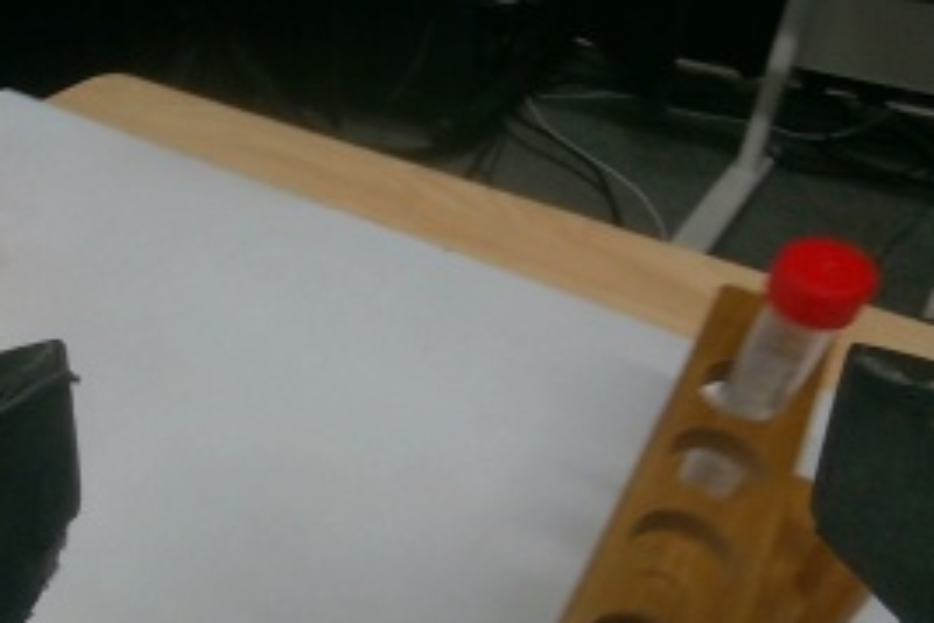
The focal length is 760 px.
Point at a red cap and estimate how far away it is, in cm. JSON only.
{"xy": [823, 274], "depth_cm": 17.1}
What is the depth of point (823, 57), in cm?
141.7
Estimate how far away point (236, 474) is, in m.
0.30
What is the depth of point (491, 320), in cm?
36.2
